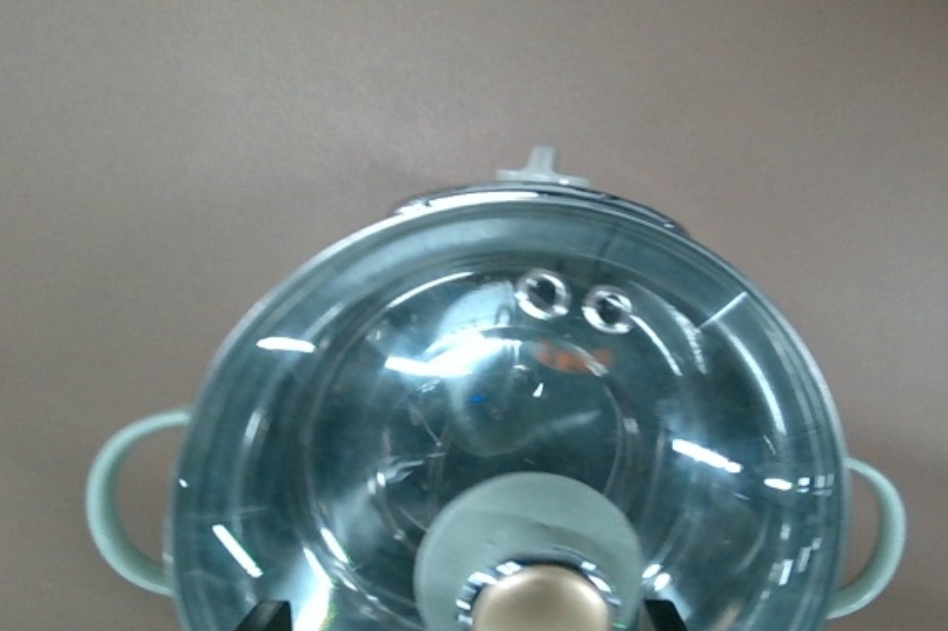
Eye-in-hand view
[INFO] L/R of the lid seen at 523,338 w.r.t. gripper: right
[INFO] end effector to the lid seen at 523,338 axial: 93 mm
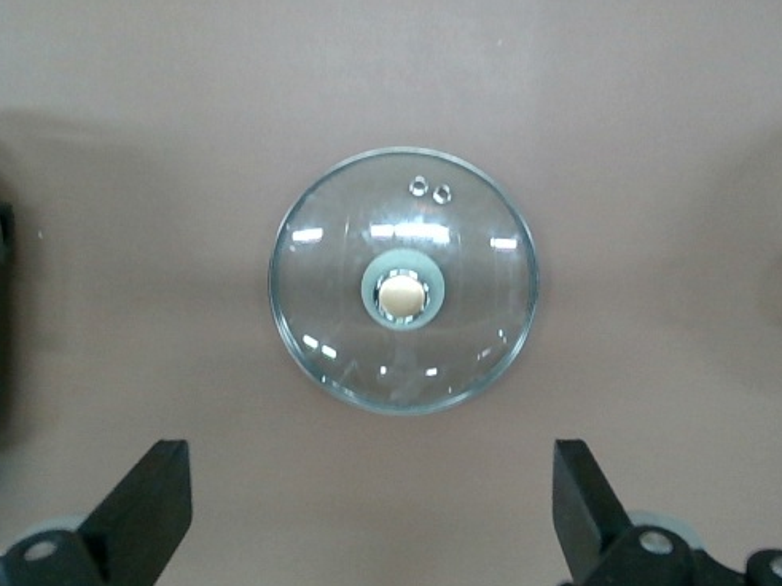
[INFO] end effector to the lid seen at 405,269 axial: 350 mm
